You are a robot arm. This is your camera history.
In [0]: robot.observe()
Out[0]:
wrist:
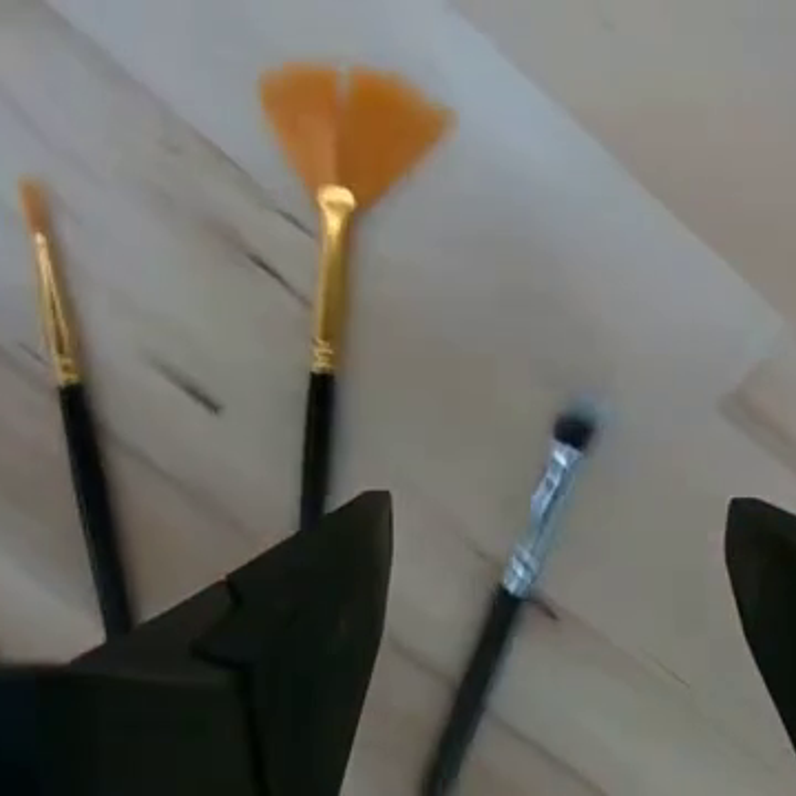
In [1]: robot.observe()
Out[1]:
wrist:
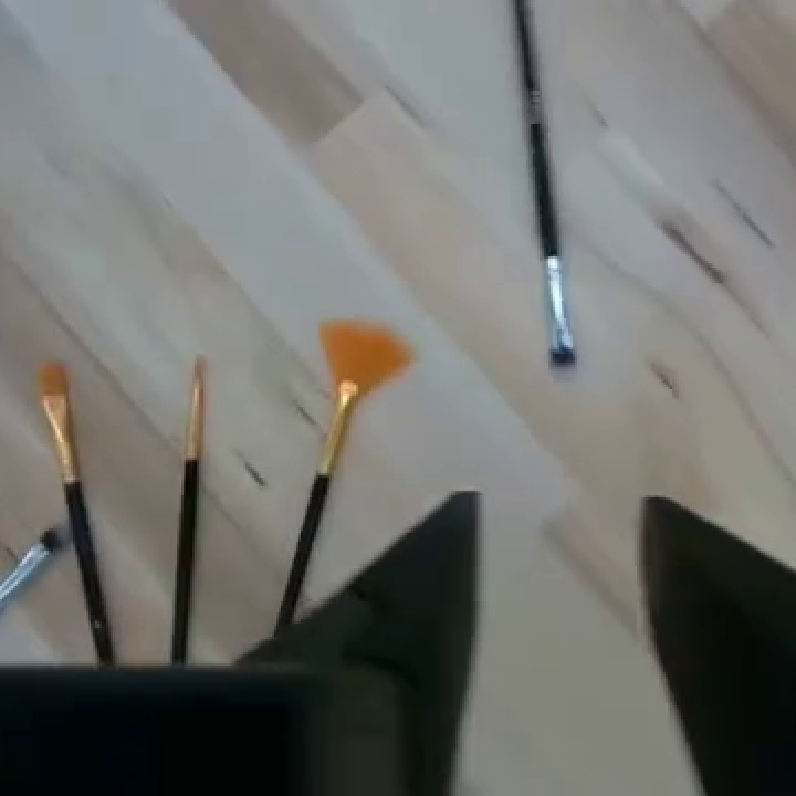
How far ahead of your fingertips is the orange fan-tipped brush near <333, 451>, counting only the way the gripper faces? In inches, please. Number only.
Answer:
5.0
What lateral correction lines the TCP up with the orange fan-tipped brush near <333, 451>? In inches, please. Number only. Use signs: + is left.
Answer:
+2.6
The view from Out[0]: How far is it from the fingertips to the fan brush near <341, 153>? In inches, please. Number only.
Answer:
2.9
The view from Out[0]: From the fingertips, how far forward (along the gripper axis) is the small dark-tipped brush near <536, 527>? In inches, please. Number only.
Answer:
1.1
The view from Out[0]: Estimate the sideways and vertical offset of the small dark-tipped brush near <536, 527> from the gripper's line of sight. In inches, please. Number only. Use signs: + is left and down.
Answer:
(+0.1, +0.7)
